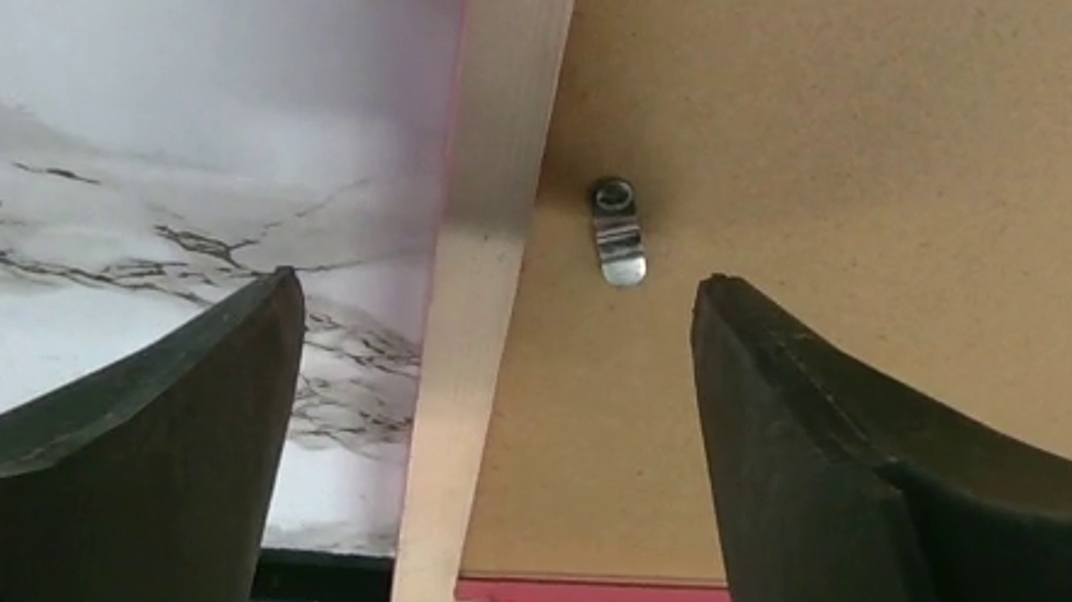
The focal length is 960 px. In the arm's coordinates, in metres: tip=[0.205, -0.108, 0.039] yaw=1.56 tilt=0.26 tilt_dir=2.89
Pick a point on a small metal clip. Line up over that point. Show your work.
Small metal clip: at (615, 235)
Spot straight below the gripper: (500, 214)
Gap right in the image ≈ 0.020 m
Gap up in the image ≈ -0.007 m
Image right, in the arm's axes = (cos(yaw), sin(yaw)) = (cos(1.56), sin(1.56)) = (0.011, 1.000)
Image up, in the arm's axes = (-sin(yaw), cos(yaw)) = (-1.000, 0.011)
Move = gap right · image right + gap up · image up = 0.020 · (0.011, 1.000) + (-0.007) · (-1.000, 0.011) = (0.007, 0.020) m
Target = tip + move = (0.205, -0.108) + (0.007, 0.020) = (0.212, -0.088) m
Distance to move = √(0.007² + 0.020²) = 0.021 m
Lined up before the move (within 0.02 m)? 0.021 ≥ 0.02, so no
